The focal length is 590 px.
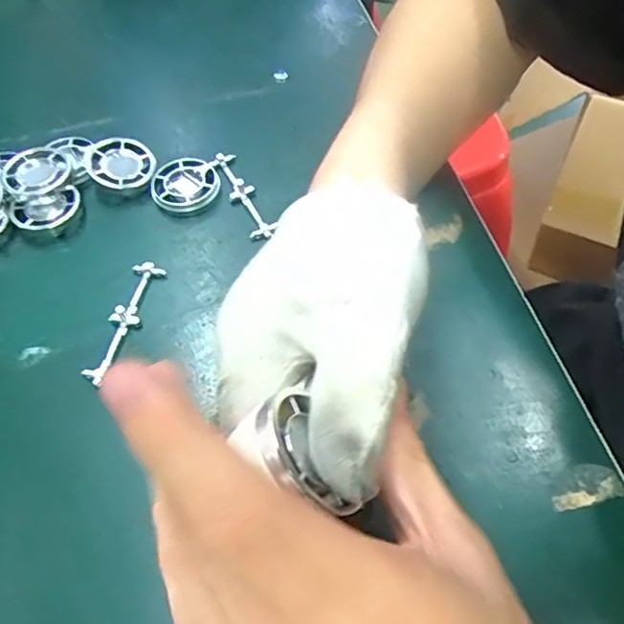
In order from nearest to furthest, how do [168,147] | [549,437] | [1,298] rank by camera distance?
[549,437], [1,298], [168,147]

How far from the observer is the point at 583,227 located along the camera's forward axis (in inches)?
40.29

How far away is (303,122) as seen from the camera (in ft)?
2.499

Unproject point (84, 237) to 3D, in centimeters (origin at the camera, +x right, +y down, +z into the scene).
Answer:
(-12.9, -4.2, 33.4)

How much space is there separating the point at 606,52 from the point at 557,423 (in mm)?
222

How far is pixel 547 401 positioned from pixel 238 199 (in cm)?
19.8

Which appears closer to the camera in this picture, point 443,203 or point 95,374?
point 95,374

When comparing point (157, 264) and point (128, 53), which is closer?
point (157, 264)

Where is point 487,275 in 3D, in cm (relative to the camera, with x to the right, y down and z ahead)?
(9.4, -2.0, 31.5)

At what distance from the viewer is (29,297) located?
31.1 centimetres

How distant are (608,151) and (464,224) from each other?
0.750m

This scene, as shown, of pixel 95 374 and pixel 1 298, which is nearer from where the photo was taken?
pixel 95 374

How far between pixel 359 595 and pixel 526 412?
7.33 inches

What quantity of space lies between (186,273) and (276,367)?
0.143 metres

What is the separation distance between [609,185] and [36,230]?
0.922 metres

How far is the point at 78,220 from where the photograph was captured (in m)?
0.336

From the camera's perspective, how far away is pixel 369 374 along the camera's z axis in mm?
174

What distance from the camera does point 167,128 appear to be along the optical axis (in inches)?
27.56

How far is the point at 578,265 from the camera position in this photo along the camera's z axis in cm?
116.1

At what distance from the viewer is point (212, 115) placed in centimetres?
72.0

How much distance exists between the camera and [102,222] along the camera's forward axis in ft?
1.111

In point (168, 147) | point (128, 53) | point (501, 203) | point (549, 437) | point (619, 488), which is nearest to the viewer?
point (619, 488)

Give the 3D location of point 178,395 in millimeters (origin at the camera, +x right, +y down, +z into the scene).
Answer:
(-28, 18, 125)
